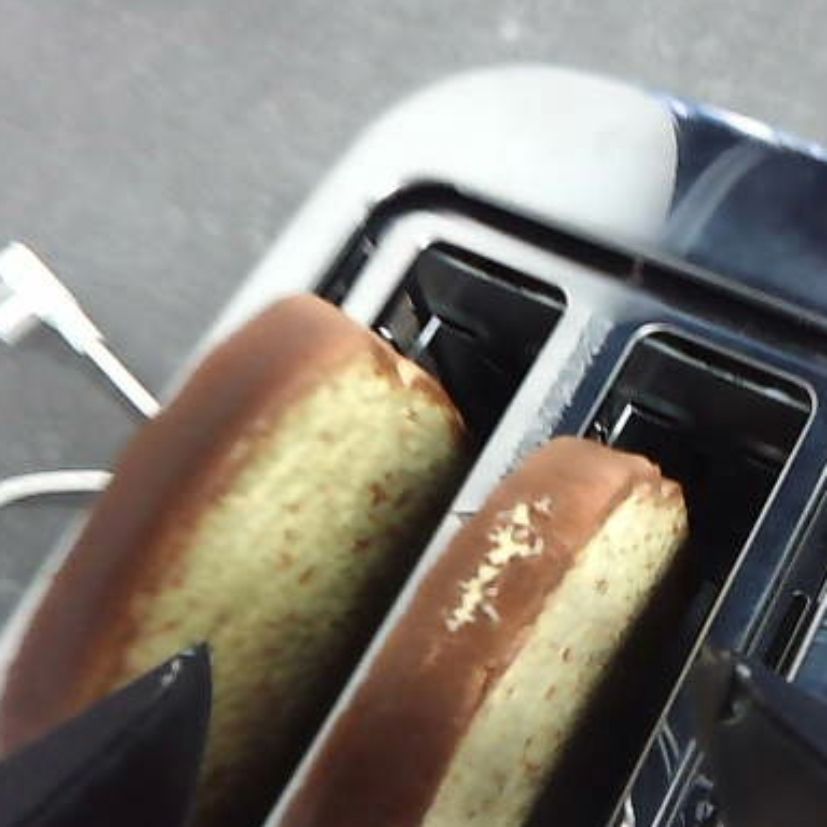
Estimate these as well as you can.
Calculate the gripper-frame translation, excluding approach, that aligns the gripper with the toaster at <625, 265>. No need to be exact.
Right: 37 mm, up: 41 mm.
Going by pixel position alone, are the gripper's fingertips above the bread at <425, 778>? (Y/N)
Y.
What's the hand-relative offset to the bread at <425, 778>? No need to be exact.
Left: 4 mm, down: 12 mm, back: 7 mm.
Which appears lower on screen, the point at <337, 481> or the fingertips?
The fingertips.
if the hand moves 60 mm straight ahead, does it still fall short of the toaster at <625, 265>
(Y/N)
Y.
